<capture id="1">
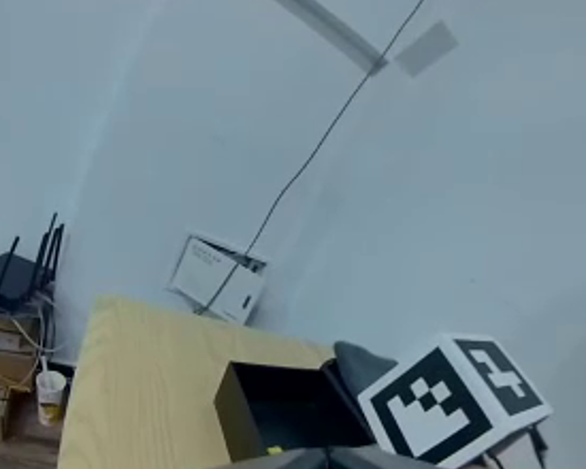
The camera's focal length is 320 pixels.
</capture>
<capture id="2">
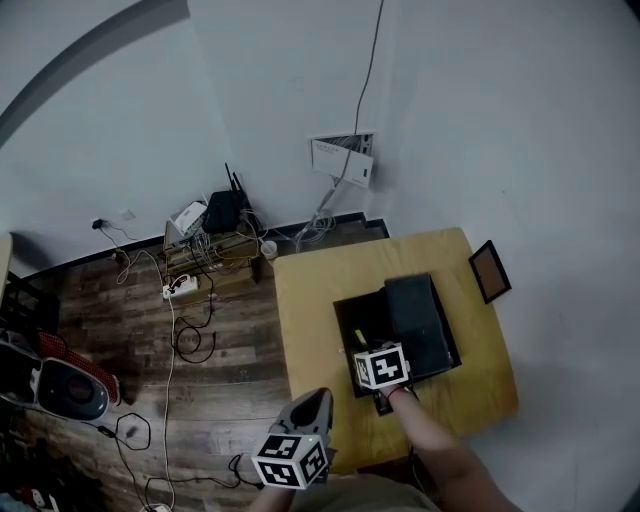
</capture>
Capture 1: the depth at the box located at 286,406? Around 34.7 cm.
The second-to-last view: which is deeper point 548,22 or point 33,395 Point 33,395.
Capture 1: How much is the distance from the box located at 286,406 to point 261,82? Around 88.6 cm.
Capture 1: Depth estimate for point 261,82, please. Around 93.4 cm.
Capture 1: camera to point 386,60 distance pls Around 99.3 cm.
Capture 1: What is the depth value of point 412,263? Around 72.8 cm.
